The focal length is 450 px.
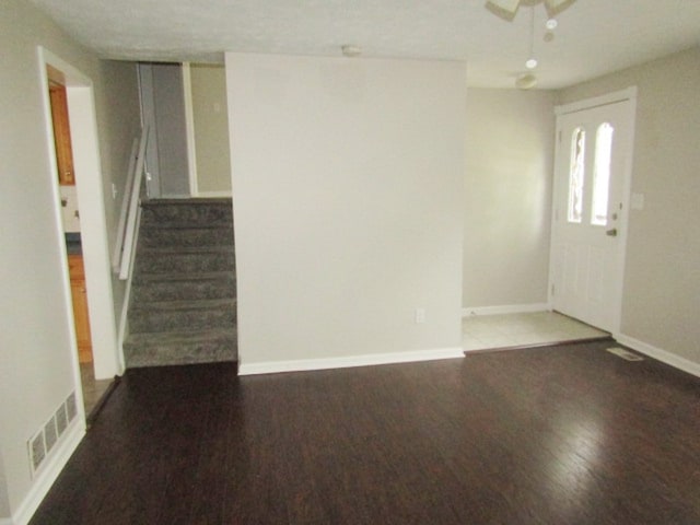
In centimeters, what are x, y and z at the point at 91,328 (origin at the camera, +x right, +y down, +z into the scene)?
(-192, 49, 332)

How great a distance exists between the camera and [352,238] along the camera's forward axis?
3.43 metres

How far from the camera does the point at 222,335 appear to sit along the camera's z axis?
3.76 m

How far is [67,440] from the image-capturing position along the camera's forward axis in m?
2.41

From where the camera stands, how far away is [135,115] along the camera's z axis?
14.8ft

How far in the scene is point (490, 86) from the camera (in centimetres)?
441

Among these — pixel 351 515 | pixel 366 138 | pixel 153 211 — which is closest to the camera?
pixel 351 515

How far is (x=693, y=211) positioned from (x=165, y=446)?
3848mm

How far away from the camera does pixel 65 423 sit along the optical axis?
2.40 meters

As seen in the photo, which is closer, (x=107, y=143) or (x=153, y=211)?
(x=107, y=143)

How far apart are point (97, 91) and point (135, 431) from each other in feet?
7.96

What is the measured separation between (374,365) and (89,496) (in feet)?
6.75

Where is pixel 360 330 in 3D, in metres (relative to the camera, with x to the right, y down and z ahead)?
(0.08, 0.54, 3.54)

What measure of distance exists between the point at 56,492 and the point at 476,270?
3.94 m

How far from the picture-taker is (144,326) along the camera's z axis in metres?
3.79

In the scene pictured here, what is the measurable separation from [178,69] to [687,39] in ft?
17.6

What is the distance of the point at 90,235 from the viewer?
3211 mm

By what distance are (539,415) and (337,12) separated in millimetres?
2622

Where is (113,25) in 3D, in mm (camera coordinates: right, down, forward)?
(-1355, -1355, 2561)

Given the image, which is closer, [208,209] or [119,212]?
[119,212]

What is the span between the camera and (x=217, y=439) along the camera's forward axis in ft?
8.34

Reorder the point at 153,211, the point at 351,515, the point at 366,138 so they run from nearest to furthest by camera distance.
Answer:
the point at 351,515, the point at 366,138, the point at 153,211

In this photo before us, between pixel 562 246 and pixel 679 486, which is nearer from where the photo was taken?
pixel 679 486
